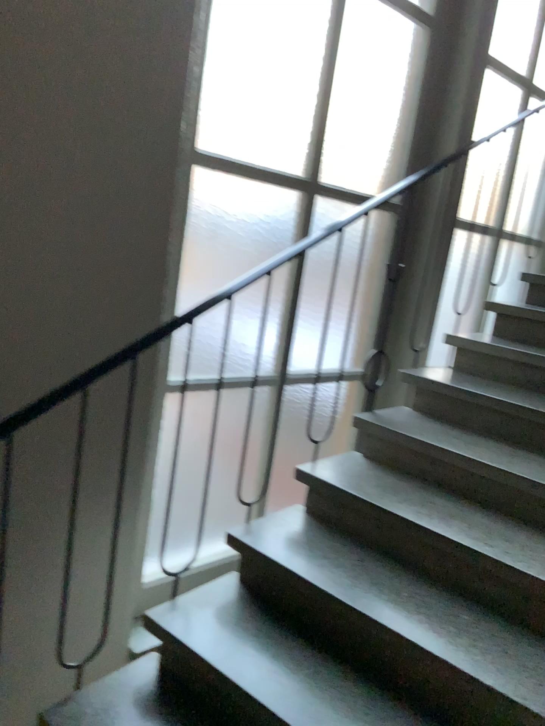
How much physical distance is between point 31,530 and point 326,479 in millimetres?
952

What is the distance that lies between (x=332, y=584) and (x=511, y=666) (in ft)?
1.63

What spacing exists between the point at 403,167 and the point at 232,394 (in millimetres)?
1382

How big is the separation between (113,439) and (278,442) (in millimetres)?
1047

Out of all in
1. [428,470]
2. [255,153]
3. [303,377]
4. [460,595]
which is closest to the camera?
[460,595]

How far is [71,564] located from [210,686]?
2.02ft

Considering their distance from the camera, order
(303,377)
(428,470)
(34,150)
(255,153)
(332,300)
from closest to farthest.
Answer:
(34,150) < (428,470) < (255,153) < (303,377) < (332,300)

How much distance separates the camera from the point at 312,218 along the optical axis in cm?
261

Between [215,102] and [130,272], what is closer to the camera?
[130,272]

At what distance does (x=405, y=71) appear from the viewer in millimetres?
2932

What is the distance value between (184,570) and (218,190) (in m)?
1.39

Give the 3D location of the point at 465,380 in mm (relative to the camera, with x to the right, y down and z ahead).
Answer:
(860, 111, 2699)

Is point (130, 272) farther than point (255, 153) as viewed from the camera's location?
No

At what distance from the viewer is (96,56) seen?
5.25 feet

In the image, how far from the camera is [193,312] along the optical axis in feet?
5.77

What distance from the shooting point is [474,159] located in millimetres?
3395

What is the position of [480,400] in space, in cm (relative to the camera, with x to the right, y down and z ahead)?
(82, 18, 239)

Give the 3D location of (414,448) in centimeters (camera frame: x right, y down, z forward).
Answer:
(51, 33, 219)

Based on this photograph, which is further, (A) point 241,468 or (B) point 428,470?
(A) point 241,468

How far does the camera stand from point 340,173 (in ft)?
8.93

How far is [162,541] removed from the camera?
229 cm

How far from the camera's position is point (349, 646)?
1.68 meters

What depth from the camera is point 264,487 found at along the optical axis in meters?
2.83
